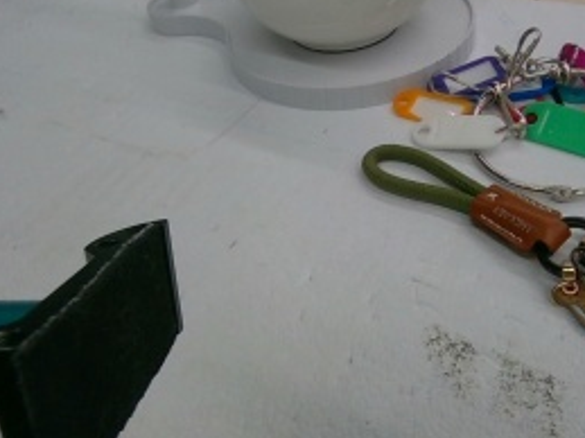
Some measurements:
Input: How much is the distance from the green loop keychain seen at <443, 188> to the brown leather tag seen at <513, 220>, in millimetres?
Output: 38 millimetres
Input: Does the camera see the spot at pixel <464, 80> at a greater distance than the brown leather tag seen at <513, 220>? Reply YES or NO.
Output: YES
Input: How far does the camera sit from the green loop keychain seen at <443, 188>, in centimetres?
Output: 22.0 centimetres
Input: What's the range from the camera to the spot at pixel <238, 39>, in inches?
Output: 13.3 inches
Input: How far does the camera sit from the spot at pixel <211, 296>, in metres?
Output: 0.213 metres
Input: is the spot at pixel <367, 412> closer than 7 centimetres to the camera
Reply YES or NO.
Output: NO
